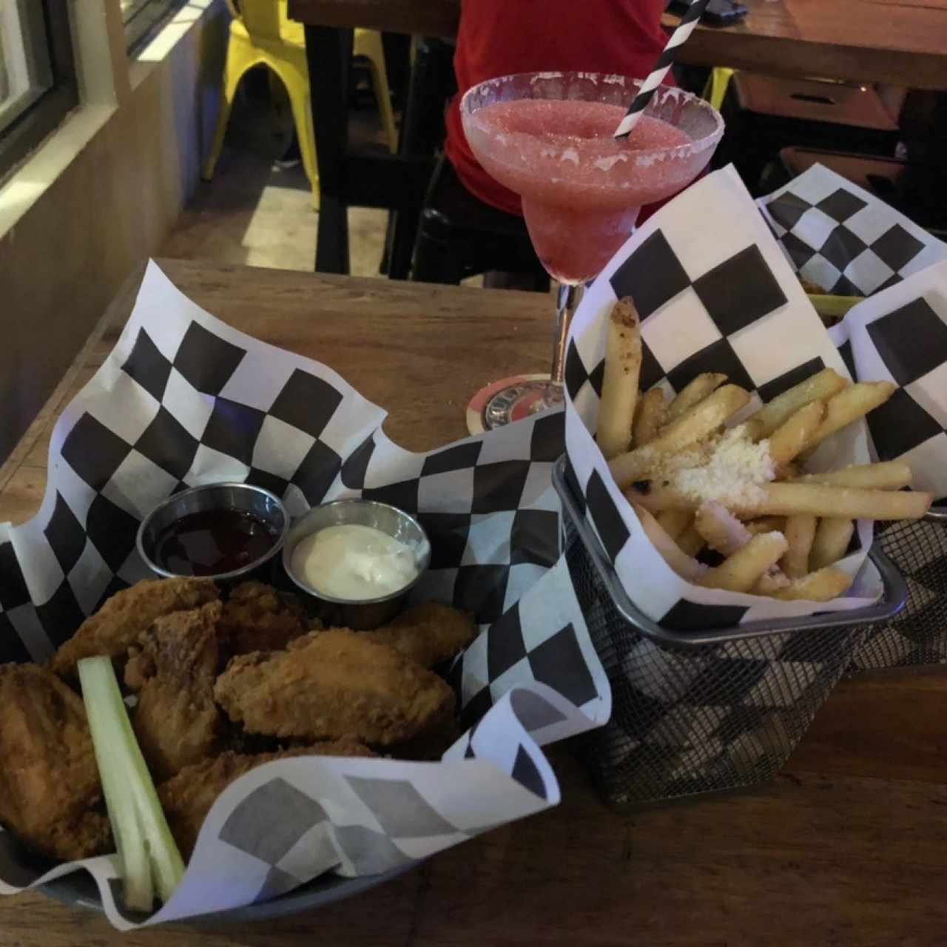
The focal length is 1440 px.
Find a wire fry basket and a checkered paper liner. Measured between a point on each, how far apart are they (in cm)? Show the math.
Wire fry basket: pixel (703, 682), depth ≈ 47.9 cm
Checkered paper liner: pixel (686, 342), depth ≈ 57.1 cm
Offset in the image plane ≈ 12.1 cm
Depth offset = 57.1 - 47.9 = 9.2 cm
Total distance = √(offset in the image plane² + depth offset²) = √(12.1² + 9.2²) = 15.2 cm
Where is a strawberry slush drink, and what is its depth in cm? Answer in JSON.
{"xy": [580, 183], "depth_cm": 69.1}
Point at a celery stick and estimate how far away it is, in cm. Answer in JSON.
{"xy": [128, 792], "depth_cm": 48.1}
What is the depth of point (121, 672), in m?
0.530
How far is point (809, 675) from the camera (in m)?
0.493
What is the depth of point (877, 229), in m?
0.661
